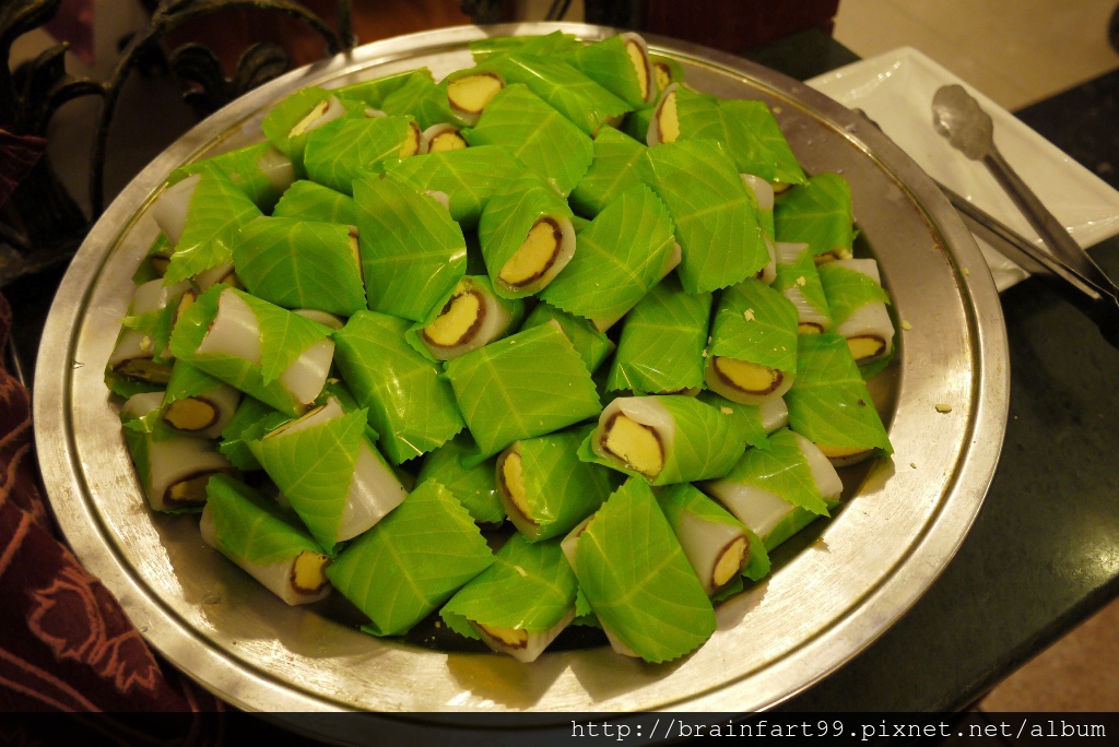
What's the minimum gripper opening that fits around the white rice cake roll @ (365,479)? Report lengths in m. 0.038 metres
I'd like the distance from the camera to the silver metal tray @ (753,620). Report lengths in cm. 38.6 centimetres
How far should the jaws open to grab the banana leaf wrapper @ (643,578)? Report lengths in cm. 4.2 centimetres
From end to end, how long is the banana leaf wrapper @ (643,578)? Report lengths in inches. 2.7 inches
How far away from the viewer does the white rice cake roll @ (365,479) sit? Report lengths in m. 0.389 metres
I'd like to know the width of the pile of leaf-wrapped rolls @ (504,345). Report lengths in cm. 34.4 centimetres
